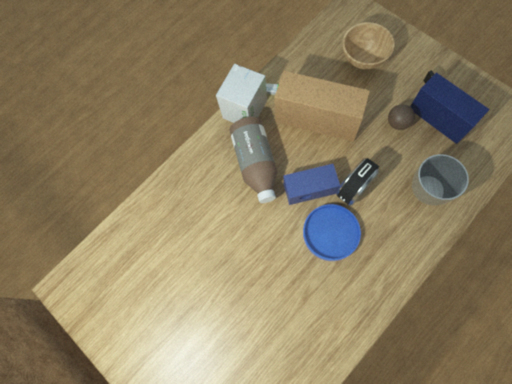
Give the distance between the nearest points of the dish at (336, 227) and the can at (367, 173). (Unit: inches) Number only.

0.3

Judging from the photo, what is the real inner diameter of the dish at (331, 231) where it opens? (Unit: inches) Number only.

3.7

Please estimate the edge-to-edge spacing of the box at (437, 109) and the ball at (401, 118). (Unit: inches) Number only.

0.6

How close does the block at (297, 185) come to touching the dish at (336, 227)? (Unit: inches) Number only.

0.7

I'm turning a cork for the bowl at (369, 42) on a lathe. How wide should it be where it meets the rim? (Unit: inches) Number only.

3.6

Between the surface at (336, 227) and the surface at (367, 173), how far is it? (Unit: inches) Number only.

4.6

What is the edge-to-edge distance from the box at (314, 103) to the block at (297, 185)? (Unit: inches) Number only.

2.9

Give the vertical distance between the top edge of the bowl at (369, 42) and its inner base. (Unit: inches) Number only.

1.8

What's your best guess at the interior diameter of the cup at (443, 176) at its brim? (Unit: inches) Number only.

3.0

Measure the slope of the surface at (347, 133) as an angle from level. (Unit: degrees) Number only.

90

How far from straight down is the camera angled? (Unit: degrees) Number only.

18

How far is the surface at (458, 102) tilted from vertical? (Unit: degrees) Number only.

90

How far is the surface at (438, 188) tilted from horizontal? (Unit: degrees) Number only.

1

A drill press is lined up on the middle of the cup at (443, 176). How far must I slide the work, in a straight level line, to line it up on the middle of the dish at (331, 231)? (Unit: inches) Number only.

7.7

